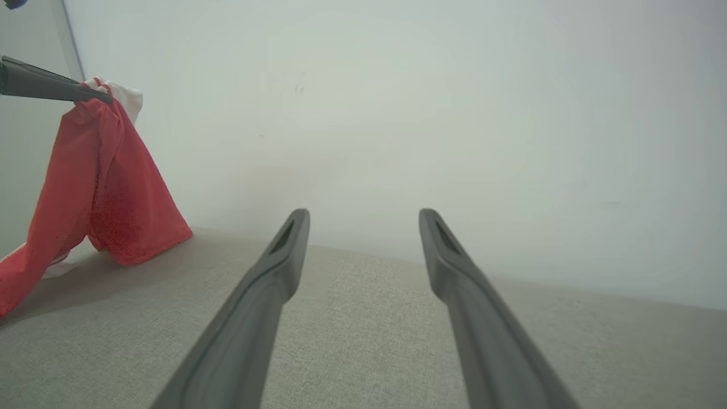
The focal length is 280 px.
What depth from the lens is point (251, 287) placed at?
74 millimetres

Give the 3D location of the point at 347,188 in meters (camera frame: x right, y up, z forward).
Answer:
(-0.030, 0.027, 0.576)

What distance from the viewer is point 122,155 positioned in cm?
34.0

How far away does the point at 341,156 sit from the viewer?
1.828ft

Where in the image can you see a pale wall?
[398,114]

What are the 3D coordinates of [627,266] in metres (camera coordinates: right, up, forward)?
(0.438, -0.107, 0.438)

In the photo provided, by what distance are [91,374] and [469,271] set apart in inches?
13.28

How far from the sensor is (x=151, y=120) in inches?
28.35

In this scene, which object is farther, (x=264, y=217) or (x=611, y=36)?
(x=264, y=217)

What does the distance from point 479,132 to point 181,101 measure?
0.676 meters

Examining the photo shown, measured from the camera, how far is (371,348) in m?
0.251

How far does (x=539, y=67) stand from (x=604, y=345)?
1.201ft

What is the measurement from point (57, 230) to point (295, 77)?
1.402 ft

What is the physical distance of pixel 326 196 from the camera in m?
0.600

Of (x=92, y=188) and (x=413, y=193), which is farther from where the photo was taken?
(x=413, y=193)

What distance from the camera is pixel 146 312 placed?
0.992ft

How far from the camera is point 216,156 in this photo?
2.223 ft

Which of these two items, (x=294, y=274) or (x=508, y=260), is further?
(x=508, y=260)
